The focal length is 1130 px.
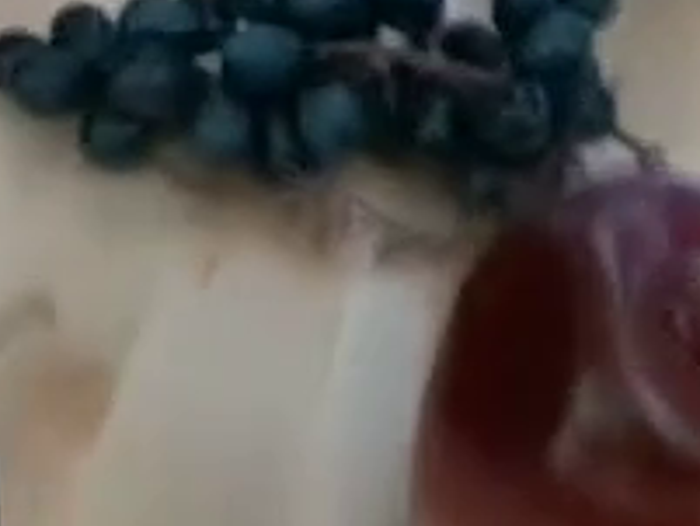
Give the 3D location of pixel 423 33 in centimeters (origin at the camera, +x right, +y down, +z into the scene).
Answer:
(1.8, -5.7, 28.8)

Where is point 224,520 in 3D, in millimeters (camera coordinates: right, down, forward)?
(-25, 50, 218)

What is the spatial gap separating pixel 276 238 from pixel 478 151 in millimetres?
53

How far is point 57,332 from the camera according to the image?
0.24 m

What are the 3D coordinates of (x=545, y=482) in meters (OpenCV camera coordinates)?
(0.029, 0.033, 0.169)

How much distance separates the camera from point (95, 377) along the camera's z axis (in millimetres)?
234

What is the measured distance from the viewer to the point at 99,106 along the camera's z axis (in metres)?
0.27

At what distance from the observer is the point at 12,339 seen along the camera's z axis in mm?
237

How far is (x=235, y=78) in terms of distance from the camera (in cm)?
26.8

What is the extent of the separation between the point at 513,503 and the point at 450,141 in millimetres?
121

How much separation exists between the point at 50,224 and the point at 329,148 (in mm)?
67

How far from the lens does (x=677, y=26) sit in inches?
13.14

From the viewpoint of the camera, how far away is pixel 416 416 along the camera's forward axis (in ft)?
0.79

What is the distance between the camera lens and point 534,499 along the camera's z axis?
6.70 inches

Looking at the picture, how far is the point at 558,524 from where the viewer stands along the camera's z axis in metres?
0.17

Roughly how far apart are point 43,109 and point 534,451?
6.29 inches

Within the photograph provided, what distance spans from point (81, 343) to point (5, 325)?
17mm

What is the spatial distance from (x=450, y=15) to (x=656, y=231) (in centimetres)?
15.5
